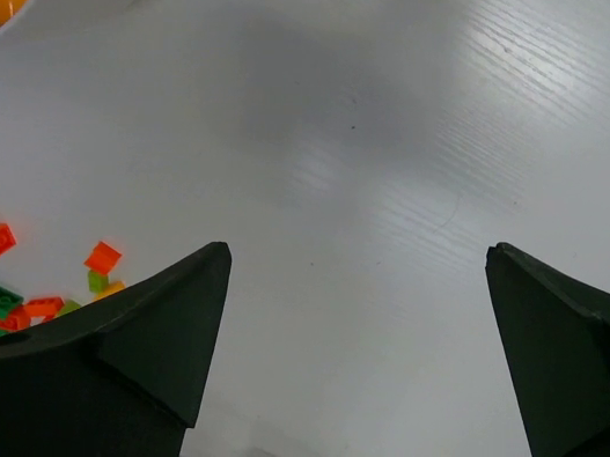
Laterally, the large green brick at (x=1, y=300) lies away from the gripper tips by 249 millimeters left.
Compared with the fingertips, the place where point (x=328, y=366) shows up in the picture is lower.
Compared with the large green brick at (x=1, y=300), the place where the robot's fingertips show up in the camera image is higher.
